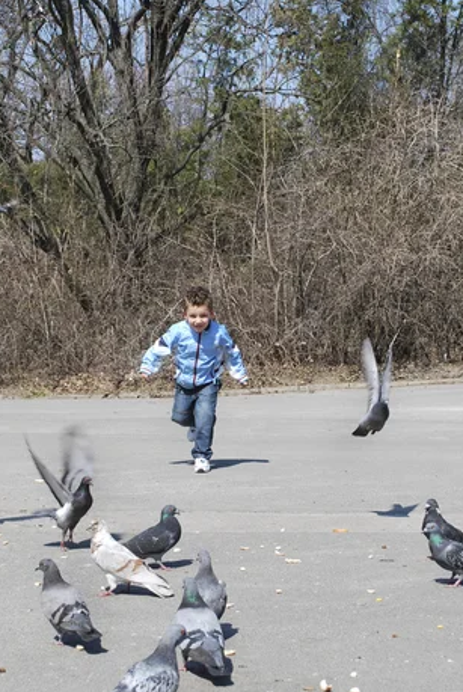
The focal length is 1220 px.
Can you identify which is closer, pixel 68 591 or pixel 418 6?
pixel 68 591

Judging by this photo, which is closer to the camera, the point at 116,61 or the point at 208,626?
the point at 208,626

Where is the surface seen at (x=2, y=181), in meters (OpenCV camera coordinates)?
(-4.49, -3.22, 24.02)

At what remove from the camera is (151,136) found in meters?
24.2

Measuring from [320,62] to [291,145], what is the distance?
13.6 ft

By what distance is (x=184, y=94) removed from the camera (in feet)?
82.3

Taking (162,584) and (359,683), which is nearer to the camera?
(359,683)

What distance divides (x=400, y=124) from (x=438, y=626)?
17.9 meters

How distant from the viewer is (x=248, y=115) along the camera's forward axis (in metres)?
25.5

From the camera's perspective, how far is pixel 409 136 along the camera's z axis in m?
23.1

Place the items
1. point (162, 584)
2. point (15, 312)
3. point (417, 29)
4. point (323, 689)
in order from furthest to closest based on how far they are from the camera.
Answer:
1. point (417, 29)
2. point (15, 312)
3. point (162, 584)
4. point (323, 689)

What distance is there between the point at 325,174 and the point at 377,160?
3.27 ft

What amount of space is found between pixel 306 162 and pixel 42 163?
17.9 ft

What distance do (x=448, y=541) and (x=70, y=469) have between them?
315 cm

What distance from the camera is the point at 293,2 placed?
77.1ft

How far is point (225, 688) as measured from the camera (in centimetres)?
530

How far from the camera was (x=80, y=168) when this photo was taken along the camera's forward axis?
24643mm

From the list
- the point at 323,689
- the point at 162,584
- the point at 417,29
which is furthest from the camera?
the point at 417,29

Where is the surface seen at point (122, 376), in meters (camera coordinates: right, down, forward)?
(-1.83, 0.51, 20.63)

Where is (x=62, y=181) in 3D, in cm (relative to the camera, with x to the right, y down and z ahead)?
(-347, -337, 2518)

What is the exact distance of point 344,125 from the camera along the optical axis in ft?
82.6

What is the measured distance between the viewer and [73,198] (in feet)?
79.1

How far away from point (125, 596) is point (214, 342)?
5.23 meters
